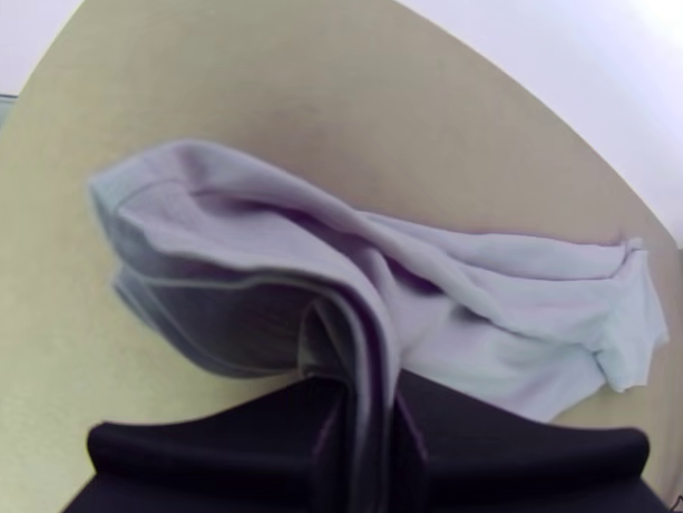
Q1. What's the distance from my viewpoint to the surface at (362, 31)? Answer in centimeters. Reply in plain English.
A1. About 29.2 centimetres from the camera.

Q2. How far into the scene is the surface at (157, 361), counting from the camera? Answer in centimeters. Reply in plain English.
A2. That's 16.3 centimetres.

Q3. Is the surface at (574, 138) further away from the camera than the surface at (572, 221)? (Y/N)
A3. Y

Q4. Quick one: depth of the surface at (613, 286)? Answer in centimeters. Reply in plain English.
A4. Around 36.3 centimetres.

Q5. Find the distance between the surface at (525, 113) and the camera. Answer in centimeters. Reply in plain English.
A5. 40.0 centimetres.

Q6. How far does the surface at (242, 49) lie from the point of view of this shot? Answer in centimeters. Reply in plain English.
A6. It's roughly 22.9 centimetres from the lens.

